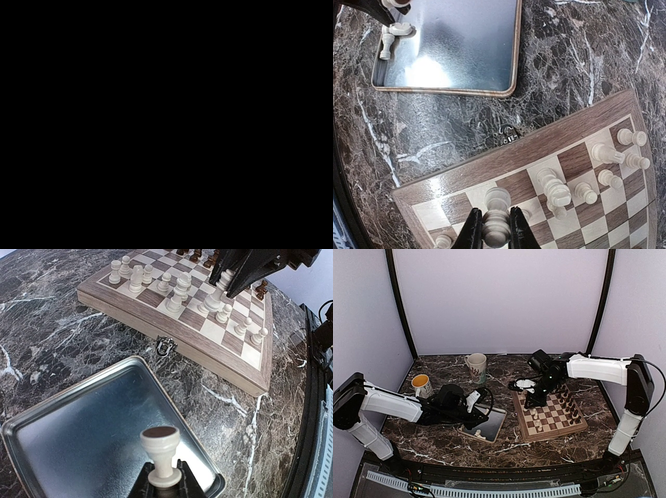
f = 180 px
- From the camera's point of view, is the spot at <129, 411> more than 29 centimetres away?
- No
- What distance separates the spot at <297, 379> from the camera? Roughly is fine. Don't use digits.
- Twenty-six centimetres
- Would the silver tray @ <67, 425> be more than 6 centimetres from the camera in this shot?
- Yes
